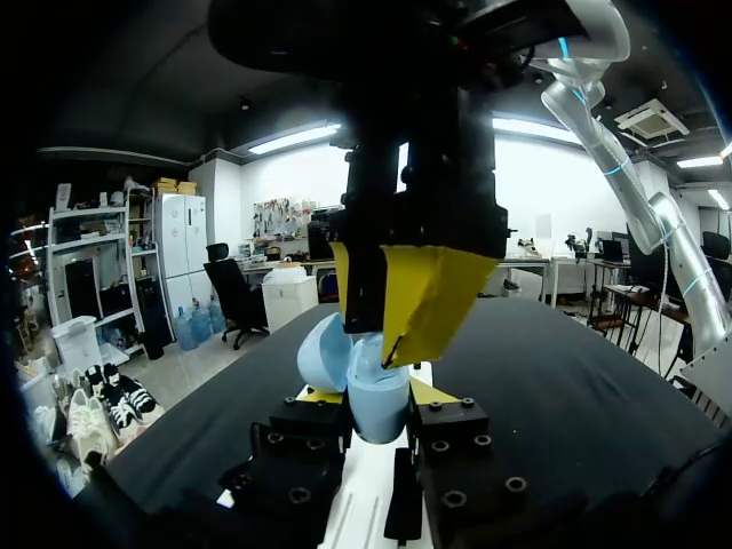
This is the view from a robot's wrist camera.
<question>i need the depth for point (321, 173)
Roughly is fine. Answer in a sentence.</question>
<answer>Its depth is about 3.1 m.</answer>
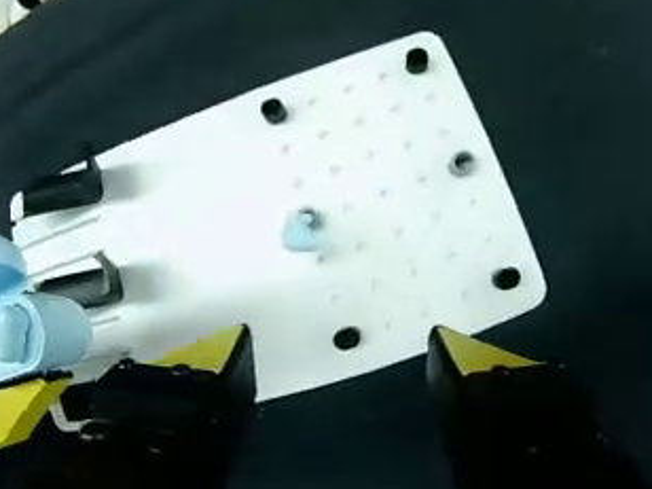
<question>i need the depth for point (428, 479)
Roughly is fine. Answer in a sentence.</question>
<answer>Its depth is about 0.2 m.</answer>
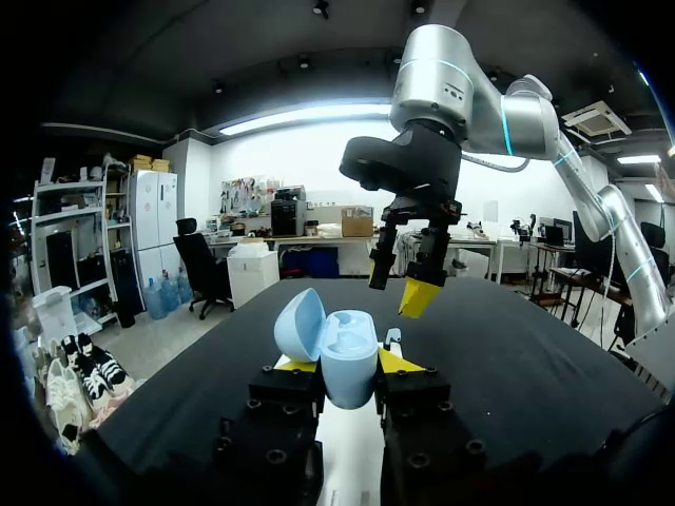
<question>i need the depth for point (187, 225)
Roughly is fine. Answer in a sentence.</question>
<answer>Its depth is about 1.7 m.</answer>
